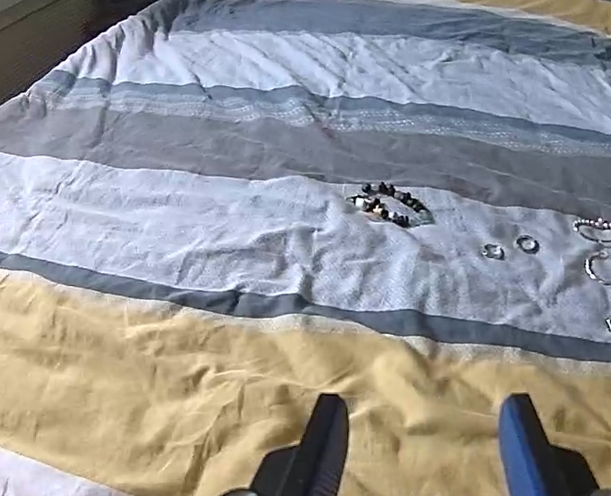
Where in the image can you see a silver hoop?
(606, 266)

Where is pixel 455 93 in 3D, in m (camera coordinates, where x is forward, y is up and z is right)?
(0.769, 0.252, 0.232)

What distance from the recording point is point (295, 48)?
92.9cm

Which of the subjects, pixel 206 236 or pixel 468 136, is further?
pixel 468 136

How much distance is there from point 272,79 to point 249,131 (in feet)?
0.606

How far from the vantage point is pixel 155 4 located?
3.929 ft

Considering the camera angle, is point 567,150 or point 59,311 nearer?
point 59,311

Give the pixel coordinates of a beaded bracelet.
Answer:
[391, 206]

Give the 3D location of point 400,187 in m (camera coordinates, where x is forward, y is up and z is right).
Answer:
(0.546, 0.067, 0.103)

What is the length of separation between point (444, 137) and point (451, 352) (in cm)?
35.2

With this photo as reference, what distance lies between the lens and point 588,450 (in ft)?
0.955

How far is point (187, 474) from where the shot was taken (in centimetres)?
31.6

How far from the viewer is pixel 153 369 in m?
0.382

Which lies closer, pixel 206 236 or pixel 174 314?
pixel 174 314

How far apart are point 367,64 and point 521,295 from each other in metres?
0.591

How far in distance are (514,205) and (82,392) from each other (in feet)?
1.517

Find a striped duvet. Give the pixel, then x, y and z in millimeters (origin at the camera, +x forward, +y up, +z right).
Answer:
(183, 345), at (400, -76, -101)

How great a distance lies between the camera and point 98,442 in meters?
0.335

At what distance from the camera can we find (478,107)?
28.78 inches

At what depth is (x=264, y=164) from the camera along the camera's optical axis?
605 mm
